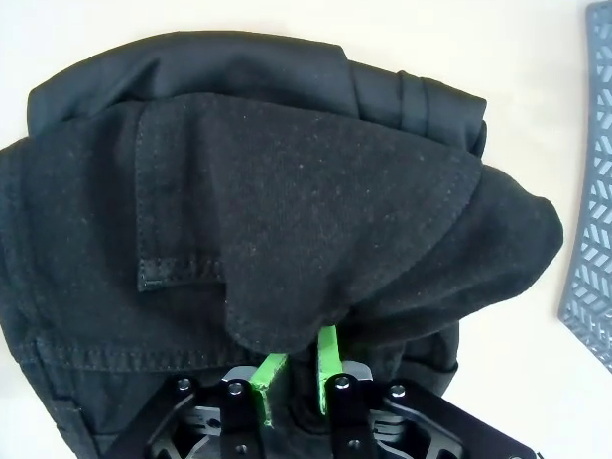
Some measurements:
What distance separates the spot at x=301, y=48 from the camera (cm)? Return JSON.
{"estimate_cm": 13.0}
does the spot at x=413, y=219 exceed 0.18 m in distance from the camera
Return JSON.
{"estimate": false}
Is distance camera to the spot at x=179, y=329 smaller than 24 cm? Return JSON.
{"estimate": true}
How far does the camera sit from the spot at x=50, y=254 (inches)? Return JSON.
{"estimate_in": 4.8}
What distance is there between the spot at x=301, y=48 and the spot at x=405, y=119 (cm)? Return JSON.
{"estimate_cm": 5.1}
